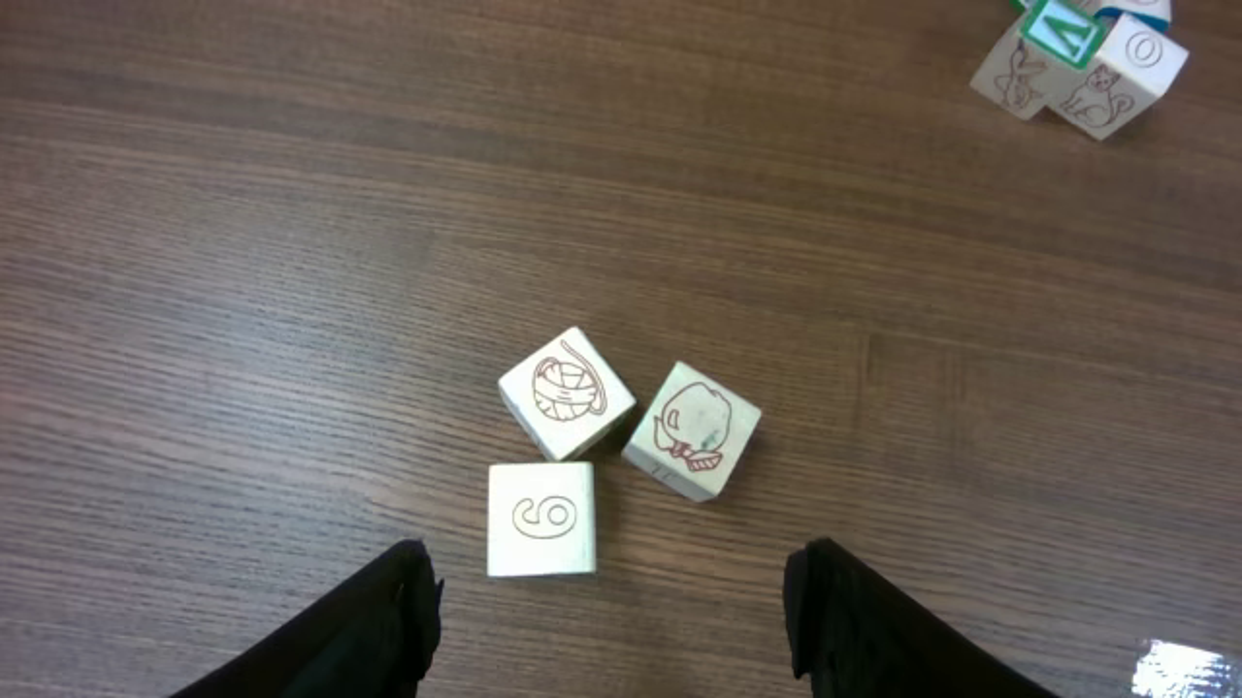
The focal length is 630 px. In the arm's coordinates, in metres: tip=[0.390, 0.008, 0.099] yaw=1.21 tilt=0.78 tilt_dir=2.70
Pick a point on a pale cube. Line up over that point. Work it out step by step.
Pale cube: pixel (540, 493)
Where the gripper would land: (593, 566)
Offset right in the picture ≈ -0.015 m
Offset up in the picture ≈ 0.019 m
Picture right, in the arm's axes = (cos(yaw), sin(yaw)) = (cos(1.21), sin(1.21)) = (0.353, 0.936)
Picture up, in the arm's axes = (-sin(yaw), cos(yaw)) = (-0.936, 0.353)
Move = offset right · picture right + offset up · picture up = -0.015 · (0.353, 0.936) + 0.019 · (-0.936, 0.353) = (-0.023, -0.007) m
Target = tip + move = (0.390, 0.008) + (-0.023, -0.007) = (0.367, 0.001) m
Distance to move = √((-0.023)² + (-0.007)²) = 0.024 m
Lined up before moving (within 0.02 m)? 0.024 ≥ 0.02, so no
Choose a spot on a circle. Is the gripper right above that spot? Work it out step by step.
Circle: pixel (1145, 49)
Where the gripper would land: (593, 566)
Offset right in the picture ≈ 0.209 m
Offset up in the picture ≈ 0.191 m
Picture right, in the arm's axes = (cos(yaw), sin(yaw)) = (cos(1.21), sin(1.21)) = (0.353, 0.936)
Picture up, in the arm's axes = (-sin(yaw), cos(yaw)) = (-0.936, 0.353)
Move = offset right · picture right + offset up · picture up = 0.209 · (0.353, 0.936) + 0.191 · (-0.936, 0.353) = (-0.105, 0.263) m
Target = tip + move = (0.390, 0.008) + (-0.105, 0.263) = (0.285, 0.271) m
Distance to move = √((-0.105)² + 0.263²) = 0.283 m
Lined up (within 0.02 m)? 0.283 ≥ 0.02, so no
